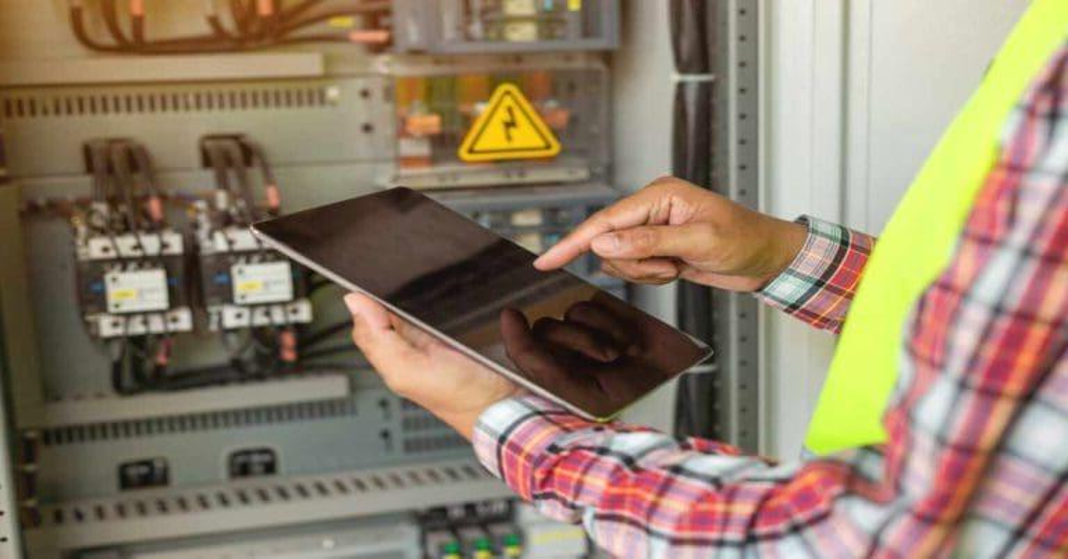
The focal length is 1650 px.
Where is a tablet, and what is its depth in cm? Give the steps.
Pixel: (487, 301)
Endpoints: (262, 221), (675, 376)
Size in the image = √((675 - 262)² + (376 - 221)²) = 441 px
True size ≈ 24.5 cm
Distance = focal length · true size / size in the image = 1650 · 24.5 / 441 = 91.7 cm
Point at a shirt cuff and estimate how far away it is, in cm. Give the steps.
Pixel: (821, 276)
Endpoints: (794, 316), (851, 231)
Size in the image = √((851 - 794)² + (316 - 231)²) = 102 px
True size ≈ 6.2 cm
Distance = focal length · true size / size in the image = 1650 · 6.2 / 102 = 100.3 cm
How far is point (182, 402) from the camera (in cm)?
128.5
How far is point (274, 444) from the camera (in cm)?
136.2
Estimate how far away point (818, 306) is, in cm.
100.9
